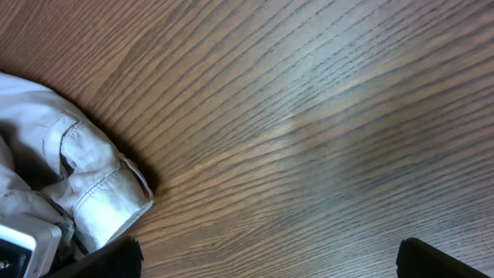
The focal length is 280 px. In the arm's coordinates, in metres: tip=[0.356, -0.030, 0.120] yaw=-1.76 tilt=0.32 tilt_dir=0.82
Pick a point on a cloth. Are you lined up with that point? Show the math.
Cloth: at (64, 158)
Spot straight below the gripper: (314, 155)
Error right in the image ~ -0.215 m
Error up in the image ~ -0.010 m
Image right, in the arm's axes = (cos(yaw), sin(yaw)) = (cos(-1.76), sin(-1.76)) = (-0.188, -0.982)
Image up, in the arm's axes = (-sin(yaw), cos(yaw)) = (0.982, -0.188)
Move = error right * image right + error up * image up = -0.215 * (-0.188, -0.982) + (-0.010) * (0.982, -0.188) = (0.031, 0.213) m
Target = tip + move = (0.356, -0.030) + (0.031, 0.213) = (0.387, 0.183) m
Length of the move = sqrt(0.031**2 + 0.213**2) = 0.215 m
Lined up (within 0.02 m)? 0.215 >= 0.02, so no
